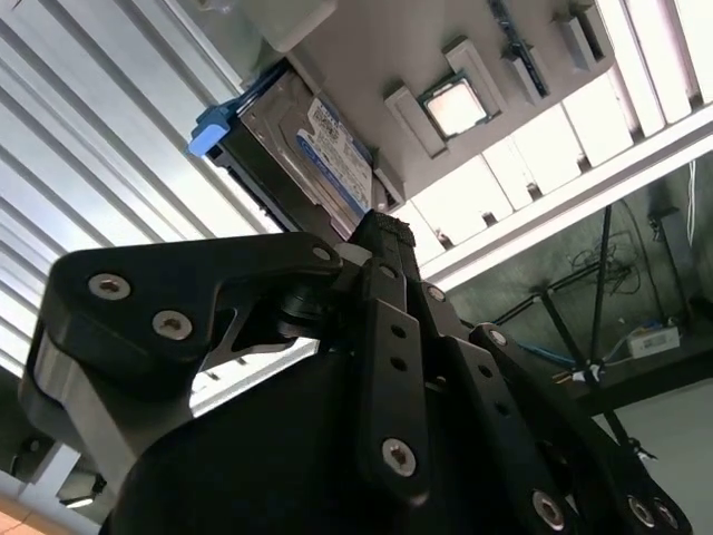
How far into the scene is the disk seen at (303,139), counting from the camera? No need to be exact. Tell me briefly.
Around 21 cm.
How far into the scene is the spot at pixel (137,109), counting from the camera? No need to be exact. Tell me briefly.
Around 32 cm.
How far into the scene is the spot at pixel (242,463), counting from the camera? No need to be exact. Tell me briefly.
Around 6 cm.
